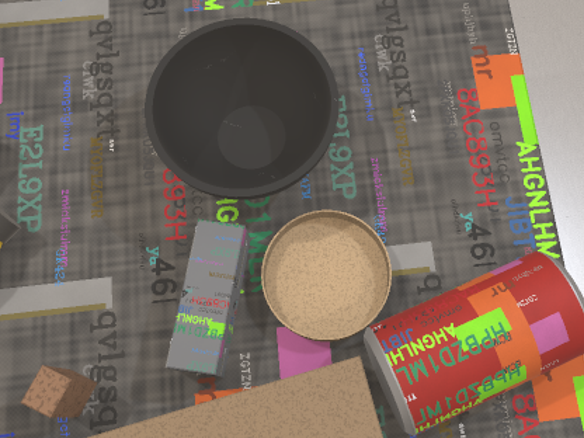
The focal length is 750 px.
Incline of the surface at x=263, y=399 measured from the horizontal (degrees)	0
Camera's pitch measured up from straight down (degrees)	14
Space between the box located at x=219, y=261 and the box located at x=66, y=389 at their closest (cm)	4.9
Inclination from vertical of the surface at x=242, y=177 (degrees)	41
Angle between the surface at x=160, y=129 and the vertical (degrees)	13
